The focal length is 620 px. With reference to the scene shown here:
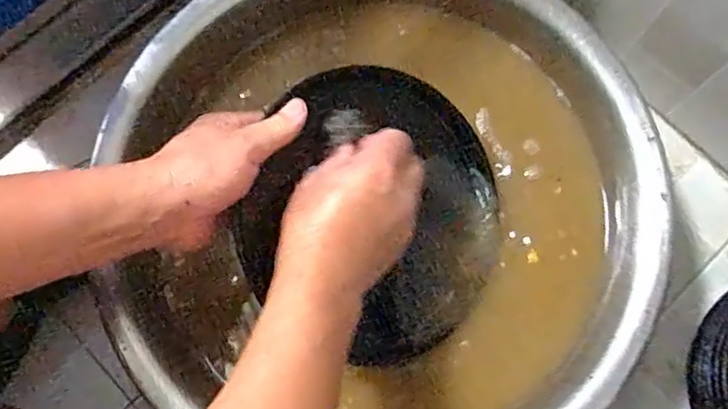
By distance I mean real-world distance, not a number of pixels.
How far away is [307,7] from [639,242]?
0.358 meters

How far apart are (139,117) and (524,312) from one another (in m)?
0.375

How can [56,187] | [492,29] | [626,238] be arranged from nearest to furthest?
[56,187]
[626,238]
[492,29]

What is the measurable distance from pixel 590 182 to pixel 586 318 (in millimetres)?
116

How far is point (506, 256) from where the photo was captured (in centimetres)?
53.5

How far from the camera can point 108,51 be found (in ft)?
2.233

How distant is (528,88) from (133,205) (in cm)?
36.2

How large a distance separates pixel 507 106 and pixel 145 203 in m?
0.344

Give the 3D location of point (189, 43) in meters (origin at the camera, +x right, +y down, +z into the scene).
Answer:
(-0.154, -0.142, 0.547)

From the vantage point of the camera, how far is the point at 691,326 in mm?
614

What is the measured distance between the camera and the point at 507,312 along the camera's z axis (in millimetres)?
528

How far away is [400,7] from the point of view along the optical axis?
0.582 metres

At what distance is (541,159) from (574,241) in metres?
0.082

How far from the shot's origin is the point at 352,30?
0.594 metres

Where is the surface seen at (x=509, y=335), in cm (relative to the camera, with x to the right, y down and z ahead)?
(12.3, 11.1, 52.3)

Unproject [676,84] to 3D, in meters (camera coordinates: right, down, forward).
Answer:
(0.304, -0.116, 0.601)

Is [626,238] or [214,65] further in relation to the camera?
[214,65]

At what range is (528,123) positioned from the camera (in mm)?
569

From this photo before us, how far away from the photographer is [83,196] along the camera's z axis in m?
0.366

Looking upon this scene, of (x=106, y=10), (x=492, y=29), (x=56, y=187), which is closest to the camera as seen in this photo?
(x=56, y=187)

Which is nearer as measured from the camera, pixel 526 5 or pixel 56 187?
pixel 56 187

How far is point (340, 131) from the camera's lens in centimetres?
47.9

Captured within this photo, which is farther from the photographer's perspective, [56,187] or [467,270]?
[467,270]
